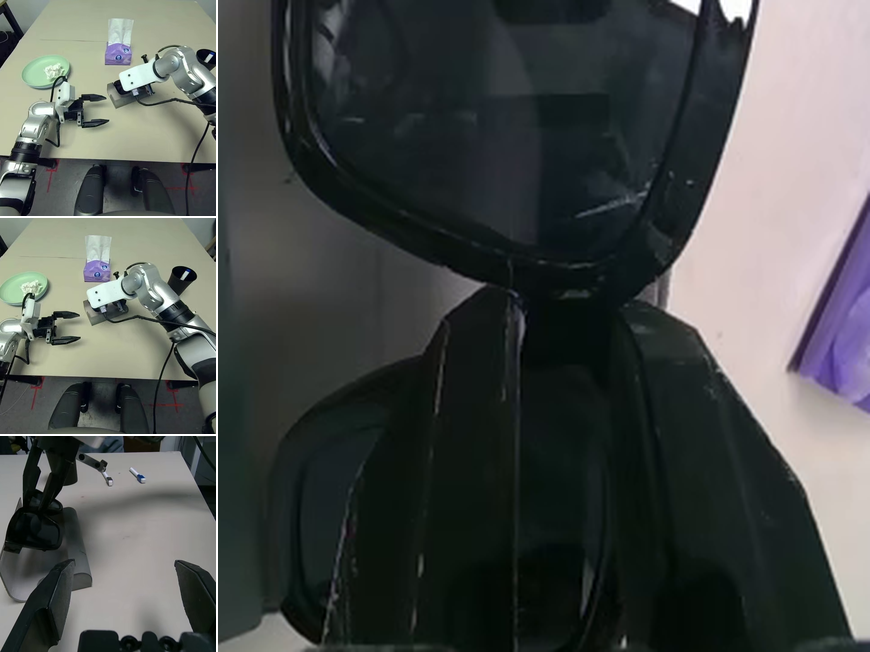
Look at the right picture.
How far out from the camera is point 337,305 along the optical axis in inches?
7.03

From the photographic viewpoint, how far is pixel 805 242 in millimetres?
259

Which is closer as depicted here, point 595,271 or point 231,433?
point 595,271

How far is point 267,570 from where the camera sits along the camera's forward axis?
0.535 feet

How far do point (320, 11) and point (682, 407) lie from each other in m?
0.059

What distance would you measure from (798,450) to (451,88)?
0.726 feet

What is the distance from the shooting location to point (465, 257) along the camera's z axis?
0.117m

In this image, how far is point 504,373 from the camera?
0.105m

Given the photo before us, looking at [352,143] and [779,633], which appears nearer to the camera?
[779,633]

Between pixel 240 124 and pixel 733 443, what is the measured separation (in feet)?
0.324

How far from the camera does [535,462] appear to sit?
0.413 ft

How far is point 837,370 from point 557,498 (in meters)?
0.158

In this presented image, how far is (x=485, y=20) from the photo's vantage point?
106mm

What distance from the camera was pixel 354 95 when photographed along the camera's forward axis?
108 mm

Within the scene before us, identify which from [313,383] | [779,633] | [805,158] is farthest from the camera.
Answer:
[805,158]

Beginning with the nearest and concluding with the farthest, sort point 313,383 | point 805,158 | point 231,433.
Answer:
point 231,433
point 313,383
point 805,158

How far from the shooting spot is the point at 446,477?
0.297ft

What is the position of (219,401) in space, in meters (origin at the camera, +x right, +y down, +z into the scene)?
(-0.050, 0.012, 0.143)

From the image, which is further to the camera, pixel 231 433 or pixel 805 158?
pixel 805 158

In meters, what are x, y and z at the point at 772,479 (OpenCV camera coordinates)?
(0.021, 0.014, 0.092)

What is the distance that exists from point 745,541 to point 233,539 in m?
0.099

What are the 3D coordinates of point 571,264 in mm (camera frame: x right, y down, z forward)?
(3, -8, 117)

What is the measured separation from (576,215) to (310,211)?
2.72 inches
